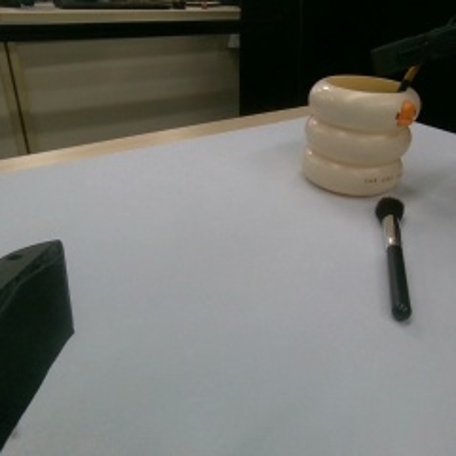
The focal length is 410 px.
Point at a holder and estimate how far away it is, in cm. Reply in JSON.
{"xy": [356, 133], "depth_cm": 37.2}
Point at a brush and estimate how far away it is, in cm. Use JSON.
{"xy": [392, 257], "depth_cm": 29.7}
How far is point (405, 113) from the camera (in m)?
0.36
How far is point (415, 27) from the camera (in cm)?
108.3
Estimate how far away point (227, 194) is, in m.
0.40
